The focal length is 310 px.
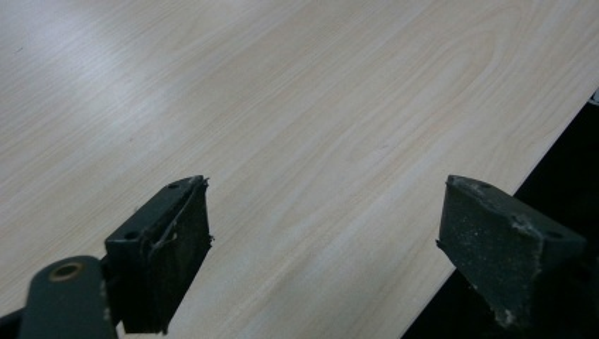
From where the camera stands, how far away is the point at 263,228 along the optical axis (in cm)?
14.1

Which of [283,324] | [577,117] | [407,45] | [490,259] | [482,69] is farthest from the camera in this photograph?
[407,45]

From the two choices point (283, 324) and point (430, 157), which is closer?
point (283, 324)

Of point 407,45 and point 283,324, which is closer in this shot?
point 283,324

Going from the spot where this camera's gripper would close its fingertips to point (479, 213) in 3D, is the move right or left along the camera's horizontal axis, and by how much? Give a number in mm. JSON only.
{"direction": "right", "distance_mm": 35}

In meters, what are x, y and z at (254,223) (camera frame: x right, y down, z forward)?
(-0.021, 0.025, 0.143)

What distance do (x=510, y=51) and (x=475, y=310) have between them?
144 millimetres

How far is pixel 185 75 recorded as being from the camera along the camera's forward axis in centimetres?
21.5

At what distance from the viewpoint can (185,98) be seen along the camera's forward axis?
0.201 metres

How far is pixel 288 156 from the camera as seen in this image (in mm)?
160

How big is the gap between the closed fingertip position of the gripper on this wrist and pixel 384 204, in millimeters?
38

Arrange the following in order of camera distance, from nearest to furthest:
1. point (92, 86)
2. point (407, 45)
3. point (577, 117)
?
point (577, 117) → point (407, 45) → point (92, 86)

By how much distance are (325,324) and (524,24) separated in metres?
0.200

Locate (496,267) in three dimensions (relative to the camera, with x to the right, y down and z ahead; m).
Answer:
(0.046, 0.023, 0.072)

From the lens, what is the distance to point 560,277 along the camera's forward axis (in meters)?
0.061

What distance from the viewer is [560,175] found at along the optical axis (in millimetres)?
131

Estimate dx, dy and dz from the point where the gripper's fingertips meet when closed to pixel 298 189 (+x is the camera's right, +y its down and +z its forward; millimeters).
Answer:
(-10, 2, 35)

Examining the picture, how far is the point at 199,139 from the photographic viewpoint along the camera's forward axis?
179 millimetres

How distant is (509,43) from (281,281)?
181mm

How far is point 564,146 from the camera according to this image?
13.7 cm

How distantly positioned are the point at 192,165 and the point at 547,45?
207 mm

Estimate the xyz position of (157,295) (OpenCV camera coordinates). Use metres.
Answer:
(-0.032, 0.028, 0.068)

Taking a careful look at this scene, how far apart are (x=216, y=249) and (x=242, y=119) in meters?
0.078

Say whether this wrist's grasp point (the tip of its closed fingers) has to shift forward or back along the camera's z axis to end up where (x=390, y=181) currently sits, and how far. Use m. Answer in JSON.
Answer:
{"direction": "forward", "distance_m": 0.029}

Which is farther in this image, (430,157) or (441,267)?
(430,157)

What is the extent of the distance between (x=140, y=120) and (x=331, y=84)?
12.4cm

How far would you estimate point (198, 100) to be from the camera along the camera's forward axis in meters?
0.197
